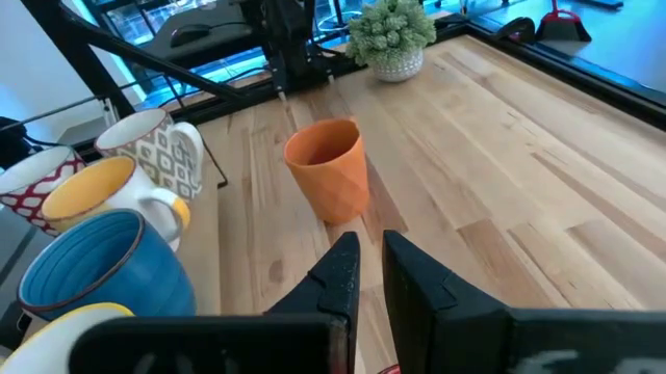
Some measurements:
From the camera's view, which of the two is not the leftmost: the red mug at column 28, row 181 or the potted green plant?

the potted green plant

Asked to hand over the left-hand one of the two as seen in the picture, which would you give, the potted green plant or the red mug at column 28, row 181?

the red mug

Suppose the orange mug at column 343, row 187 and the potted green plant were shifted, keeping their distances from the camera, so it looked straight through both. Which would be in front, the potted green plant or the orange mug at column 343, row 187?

the orange mug

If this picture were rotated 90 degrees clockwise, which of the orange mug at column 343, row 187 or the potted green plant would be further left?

the orange mug

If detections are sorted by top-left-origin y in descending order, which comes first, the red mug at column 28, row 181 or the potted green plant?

the red mug

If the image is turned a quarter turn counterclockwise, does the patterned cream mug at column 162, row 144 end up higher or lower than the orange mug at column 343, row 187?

lower

